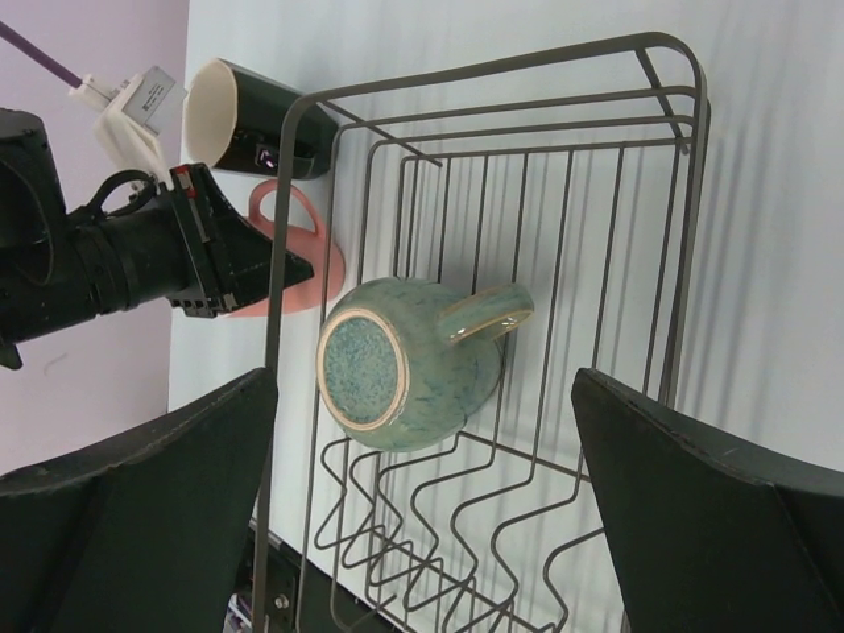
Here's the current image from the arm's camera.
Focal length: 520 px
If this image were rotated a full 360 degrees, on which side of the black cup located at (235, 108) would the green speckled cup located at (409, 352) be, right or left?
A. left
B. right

B

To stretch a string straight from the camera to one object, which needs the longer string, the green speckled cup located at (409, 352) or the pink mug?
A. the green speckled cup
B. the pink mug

B

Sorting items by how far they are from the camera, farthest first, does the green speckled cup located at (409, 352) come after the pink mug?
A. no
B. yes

B

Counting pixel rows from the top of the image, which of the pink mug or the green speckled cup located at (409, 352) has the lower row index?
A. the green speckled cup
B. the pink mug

B

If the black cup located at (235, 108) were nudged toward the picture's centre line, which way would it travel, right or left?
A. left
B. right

B

